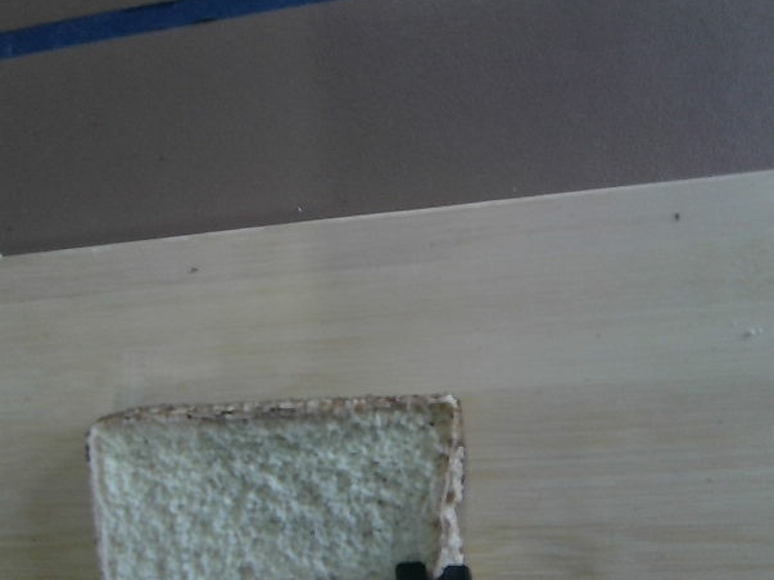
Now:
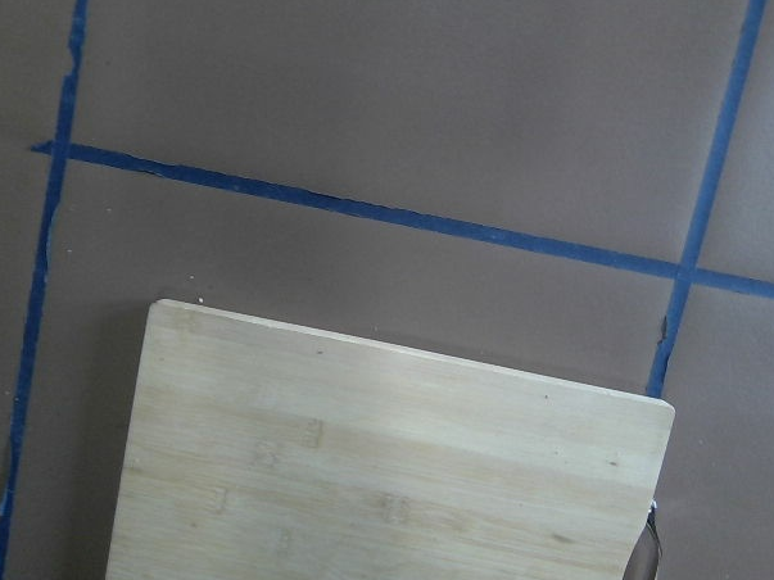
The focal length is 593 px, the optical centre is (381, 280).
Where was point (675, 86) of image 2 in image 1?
out of view
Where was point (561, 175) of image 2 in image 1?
out of view
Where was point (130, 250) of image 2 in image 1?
out of view
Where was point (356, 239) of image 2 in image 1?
[218, 59]
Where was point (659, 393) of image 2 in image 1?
out of view
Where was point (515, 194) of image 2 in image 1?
out of view
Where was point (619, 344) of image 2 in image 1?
out of view
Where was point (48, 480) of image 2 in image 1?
out of view
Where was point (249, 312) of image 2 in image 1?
[76, 248]
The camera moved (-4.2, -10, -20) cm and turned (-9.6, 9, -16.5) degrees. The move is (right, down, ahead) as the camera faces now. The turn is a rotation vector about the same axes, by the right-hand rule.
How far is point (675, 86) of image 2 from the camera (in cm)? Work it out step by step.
Match in image 1: out of view, so can't triangulate
Estimated depth ≈ 37.0 cm
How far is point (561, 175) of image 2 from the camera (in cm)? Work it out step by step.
Match in image 1: out of view, so can't triangulate
Estimated depth ≈ 37.5 cm
